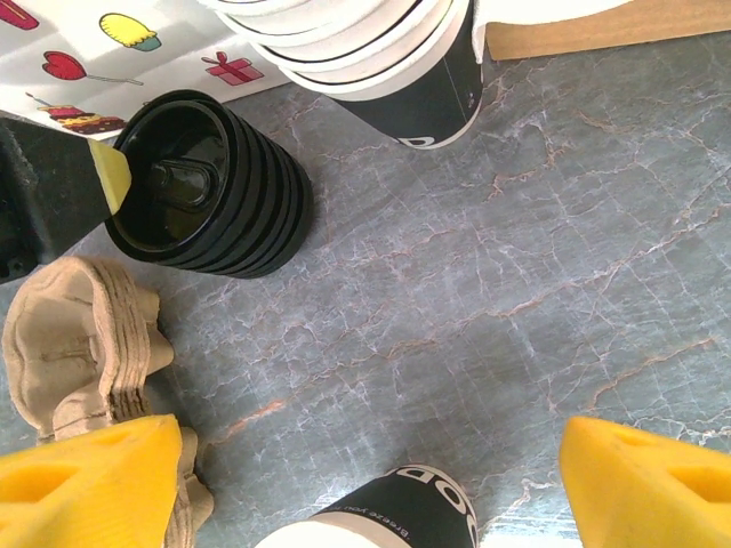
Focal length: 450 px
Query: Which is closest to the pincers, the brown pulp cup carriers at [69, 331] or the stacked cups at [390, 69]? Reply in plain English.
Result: The stacked cups are nearer.
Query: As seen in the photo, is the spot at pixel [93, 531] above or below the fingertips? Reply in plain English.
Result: The spot at pixel [93, 531] appears below the fingertips in the photo.
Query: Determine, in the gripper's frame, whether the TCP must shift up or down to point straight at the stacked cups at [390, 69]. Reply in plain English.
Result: Go up.
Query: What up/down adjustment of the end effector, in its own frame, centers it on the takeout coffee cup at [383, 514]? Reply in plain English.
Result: The gripper should go 3.5 inches down.
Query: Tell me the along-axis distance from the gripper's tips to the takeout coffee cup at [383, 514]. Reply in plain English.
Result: Roughly 1.8 inches ahead of the tips.
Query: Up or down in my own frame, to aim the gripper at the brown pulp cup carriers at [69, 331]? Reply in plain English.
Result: The gripper should go down.
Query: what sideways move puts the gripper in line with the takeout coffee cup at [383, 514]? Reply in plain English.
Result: About 0.2 inches to the right, I think.
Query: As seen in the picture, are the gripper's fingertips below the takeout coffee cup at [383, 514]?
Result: No.
